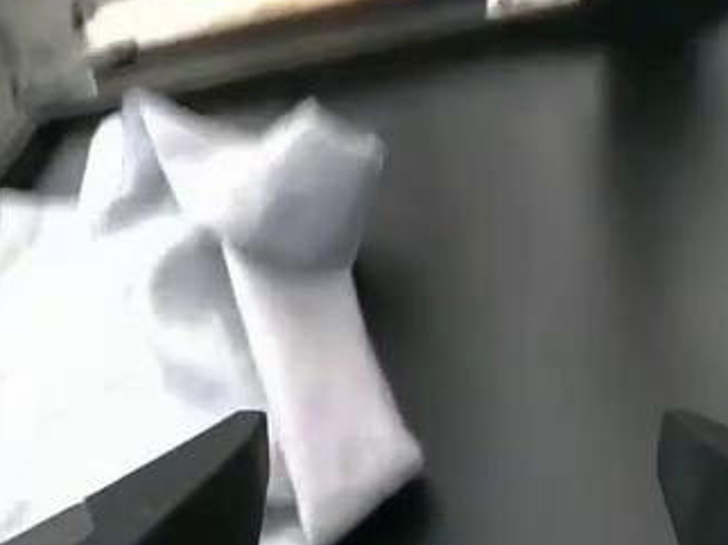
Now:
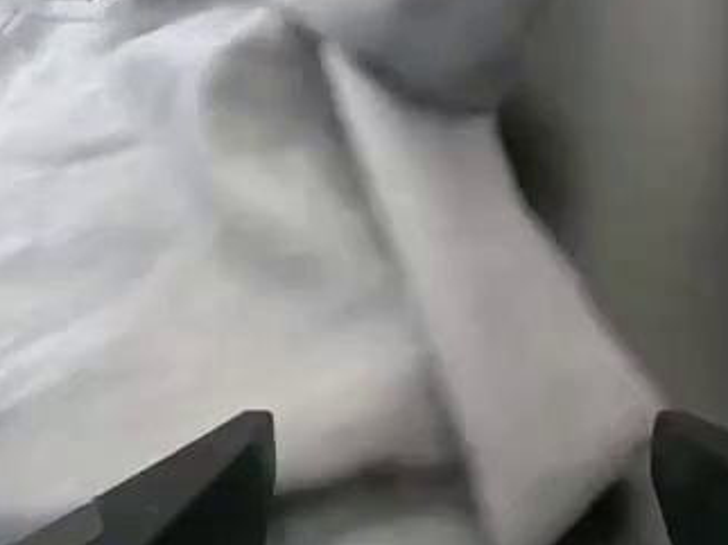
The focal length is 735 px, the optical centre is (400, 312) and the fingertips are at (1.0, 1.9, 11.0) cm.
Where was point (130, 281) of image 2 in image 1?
[107, 412]
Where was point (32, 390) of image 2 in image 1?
[46, 486]
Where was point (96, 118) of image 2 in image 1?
[82, 302]
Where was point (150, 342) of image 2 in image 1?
[119, 449]
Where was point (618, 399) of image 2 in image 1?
[388, 449]
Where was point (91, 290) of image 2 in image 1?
[81, 418]
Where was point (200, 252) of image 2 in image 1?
[150, 390]
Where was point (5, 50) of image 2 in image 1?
[17, 253]
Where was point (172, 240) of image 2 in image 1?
[133, 383]
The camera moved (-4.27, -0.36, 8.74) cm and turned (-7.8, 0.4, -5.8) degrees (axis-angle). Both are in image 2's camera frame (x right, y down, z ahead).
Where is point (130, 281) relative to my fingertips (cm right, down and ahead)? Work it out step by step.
In image 1: (107, 412)
Lens distortion: small
Without the rotation = (107, 412) rotated by (7.8, -0.4, 5.8) degrees = (99, 281)
Shift in x = 99 - 130 = -31 px
Pixels from centre = 99 - 400 = -301 px
Depth = (focal length · move right - pixels from centre · move ahead) / shift = (735 · (-4.27) - (-301) · 8.74) / (-31) = (-3138.45 - (-2630.74)) / (-31) = -507.71 / (-31) = 16.4 cm
Right of the camera = (x - centre x) · depth / focal length = (130 - 400) · 16.4 / 735 = -6.0 cm
Down from the camera = (y - centre y) · depth / focal length = (281 - 312) · 16.4 / 735 = -0.7 cm
From the fingertips = (right, down, depth) - fingertips = (-6.0, -0.7, 16.4) - (1.0, 1.9, 11.0) = (-7.0, -2.6, 5.4) cm
Would closing now pinch that exact spot? no
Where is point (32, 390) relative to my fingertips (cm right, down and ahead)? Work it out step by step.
In image 1: (46, 486)
Lens distortion: small
Without the rotation = (46, 486) rotated by (7.8, -0.4, 5.8) degrees = (36, 348)
Shift in y = 348 - 390 = -42 px
Pixels from centre = 348 - 312 = 36 px
Depth = (focal length · move down - pixels from centre · move ahead) / shift = (735 · (-0.36) - 36 · 8.74) / (-42) = (-264.6 - 314.64) / (-42) = -579.24 / (-42) = 13.8 cm
Right of the camera = (x - centre x) · depth / focal length = (32 - 400) · 13.8 / 735 = -6.9 cm
Down from the camera = (y - centre y) · depth / focal length = (390 - 312) · 13.8 / 735 = 1.5 cm
From the fingertips = (right, down, depth) - fingertips = (-6.9, 1.5, 13.8) - (1.0, 1.9, 11.0) = (-7.9, -0.4, 2.8) cm
Would closing now pinch that exact spot? no
